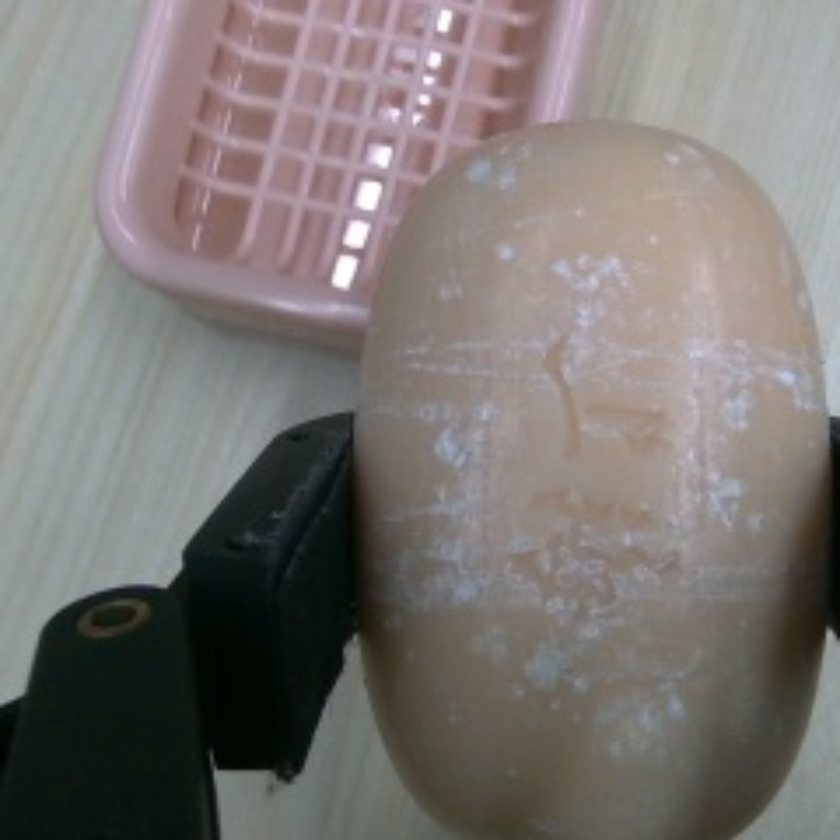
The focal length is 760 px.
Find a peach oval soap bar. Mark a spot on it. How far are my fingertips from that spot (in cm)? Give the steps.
Where the fingertips would meet: at (579, 470), depth ≈ 11.4 cm
Peach oval soap bar: at (593, 421), depth ≈ 7.4 cm
Ahead = object depth − fingertip depth = 7.4 − 11.4 = -4.0 cm
Right of the fingertips ≈ -0.2 cm
Down from the fingertips ≈ -0.7 cm
Total distance = √(ahead² + right² + down²) = √((-4.0)² + (-0.2)² + (-0.7)²) = 4.1 cm
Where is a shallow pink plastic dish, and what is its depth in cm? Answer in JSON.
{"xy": [299, 103], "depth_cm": 16.2}
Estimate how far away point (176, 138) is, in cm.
15.0
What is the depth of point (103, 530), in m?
0.169
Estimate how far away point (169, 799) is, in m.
0.048
